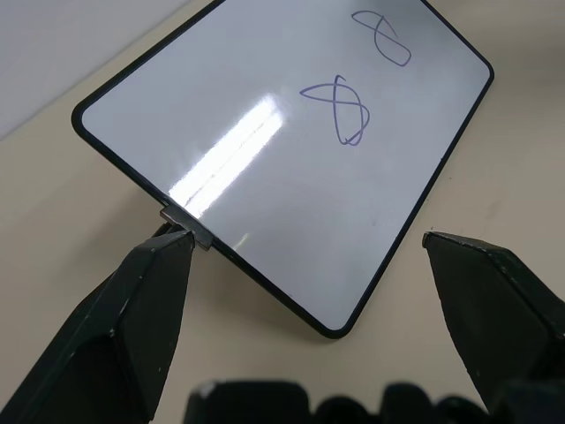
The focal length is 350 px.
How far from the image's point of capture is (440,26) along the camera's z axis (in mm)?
293

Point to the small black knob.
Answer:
[186, 226]

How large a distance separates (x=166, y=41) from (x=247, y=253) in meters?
0.13

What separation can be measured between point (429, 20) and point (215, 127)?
21.7 cm

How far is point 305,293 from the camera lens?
7.68 inches

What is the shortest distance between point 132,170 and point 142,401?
13.6 cm

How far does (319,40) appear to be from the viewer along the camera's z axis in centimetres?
24.3

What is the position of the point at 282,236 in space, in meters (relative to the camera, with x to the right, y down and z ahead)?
(0.000, 0.013, 0.198)

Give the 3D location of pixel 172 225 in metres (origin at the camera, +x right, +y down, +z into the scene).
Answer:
(-0.057, 0.006, 0.181)

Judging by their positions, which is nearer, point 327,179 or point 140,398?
point 140,398

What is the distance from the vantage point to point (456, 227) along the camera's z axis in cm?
22.6

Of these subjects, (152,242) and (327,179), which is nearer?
(152,242)

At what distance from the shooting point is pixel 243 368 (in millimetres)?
204

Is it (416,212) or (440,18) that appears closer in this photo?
(416,212)

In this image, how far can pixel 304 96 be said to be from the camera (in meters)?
0.23

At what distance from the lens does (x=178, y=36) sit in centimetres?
20.8

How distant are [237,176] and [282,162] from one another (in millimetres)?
29

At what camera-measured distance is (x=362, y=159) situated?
9.04 inches
